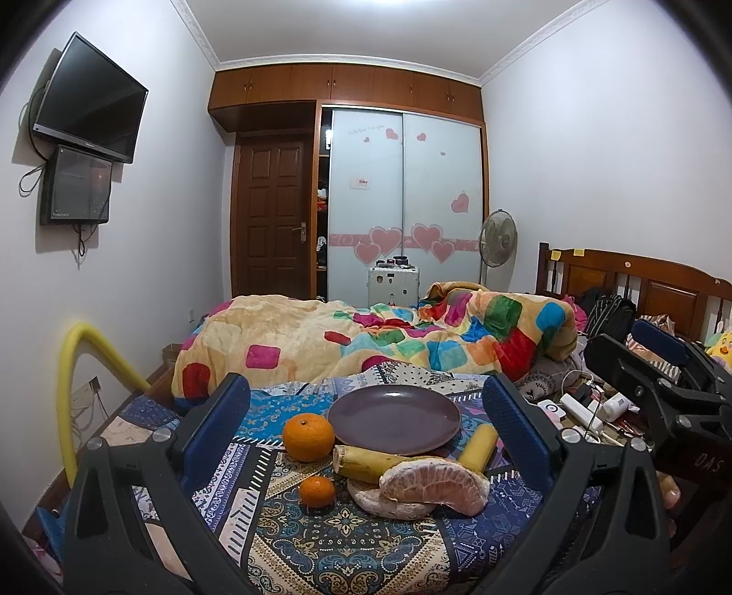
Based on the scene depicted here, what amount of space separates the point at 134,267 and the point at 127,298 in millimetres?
186

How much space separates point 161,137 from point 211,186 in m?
1.010

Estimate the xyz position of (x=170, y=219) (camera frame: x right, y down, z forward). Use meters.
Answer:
(-1.369, -0.531, 1.556)

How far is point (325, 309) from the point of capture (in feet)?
3.742

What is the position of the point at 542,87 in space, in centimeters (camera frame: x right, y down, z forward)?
(125.3, -148.5, 129.4)

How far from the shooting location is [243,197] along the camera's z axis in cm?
259.4

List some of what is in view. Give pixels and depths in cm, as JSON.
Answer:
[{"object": "small tangerine", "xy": [317, 491], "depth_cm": 22.4}]

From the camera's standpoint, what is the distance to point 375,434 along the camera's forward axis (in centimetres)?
35.8

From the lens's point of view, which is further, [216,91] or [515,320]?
[216,91]

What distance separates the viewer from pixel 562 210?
141.7 cm

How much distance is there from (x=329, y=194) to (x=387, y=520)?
2262 millimetres

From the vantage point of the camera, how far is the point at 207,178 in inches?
84.04

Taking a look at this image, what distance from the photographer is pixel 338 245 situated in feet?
7.423

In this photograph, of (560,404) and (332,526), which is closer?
(332,526)

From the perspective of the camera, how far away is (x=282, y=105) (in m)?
1.990

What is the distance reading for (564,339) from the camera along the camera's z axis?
74.3 cm

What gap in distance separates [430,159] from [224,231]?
214.2 centimetres
